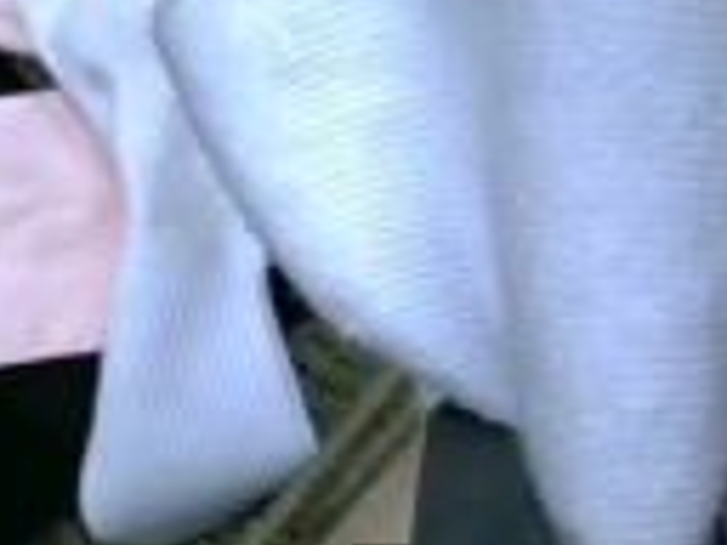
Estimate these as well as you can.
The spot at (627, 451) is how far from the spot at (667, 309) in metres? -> 0.010 m
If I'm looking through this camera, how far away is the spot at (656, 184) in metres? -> 0.082 m
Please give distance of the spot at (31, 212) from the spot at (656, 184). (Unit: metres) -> 0.320 m
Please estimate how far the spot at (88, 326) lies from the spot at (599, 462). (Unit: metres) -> 0.315 m
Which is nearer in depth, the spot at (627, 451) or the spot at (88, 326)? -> The spot at (627, 451)
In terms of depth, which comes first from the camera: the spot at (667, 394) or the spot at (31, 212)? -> The spot at (667, 394)
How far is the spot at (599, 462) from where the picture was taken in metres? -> 0.085 m
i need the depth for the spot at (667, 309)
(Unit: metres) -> 0.083 m
